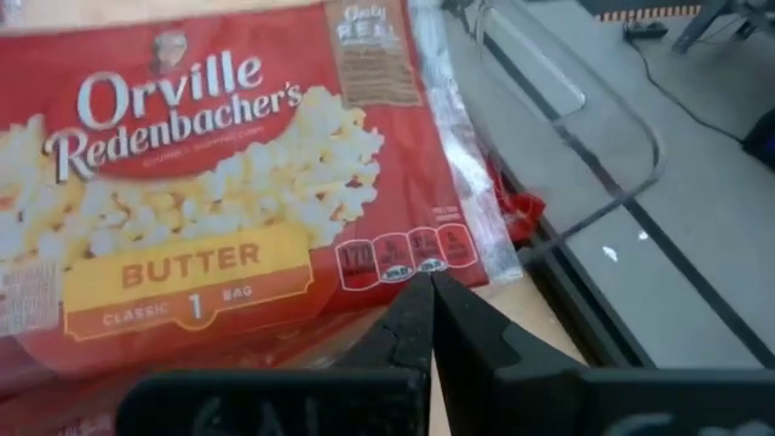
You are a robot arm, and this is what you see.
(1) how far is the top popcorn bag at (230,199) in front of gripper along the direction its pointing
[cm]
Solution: The top popcorn bag at (230,199) is 0.8 cm ahead.
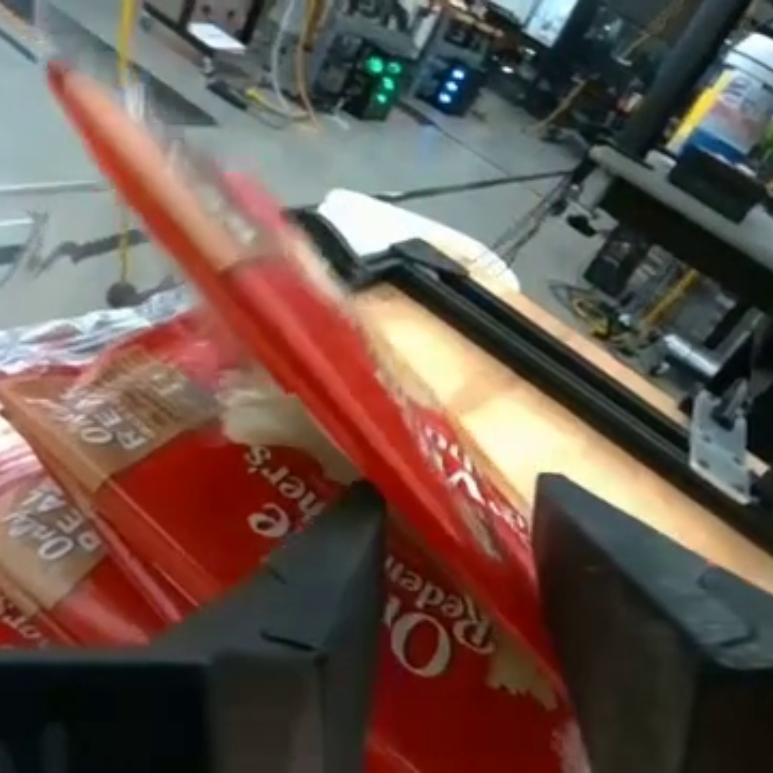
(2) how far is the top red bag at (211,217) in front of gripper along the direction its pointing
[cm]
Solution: The top red bag at (211,217) is 0.7 cm ahead.
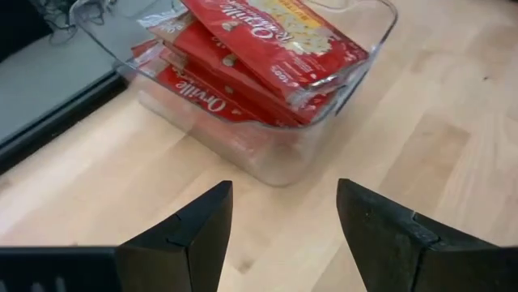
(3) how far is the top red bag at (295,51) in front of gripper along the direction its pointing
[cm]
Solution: The top red bag at (295,51) is 11.4 cm ahead.
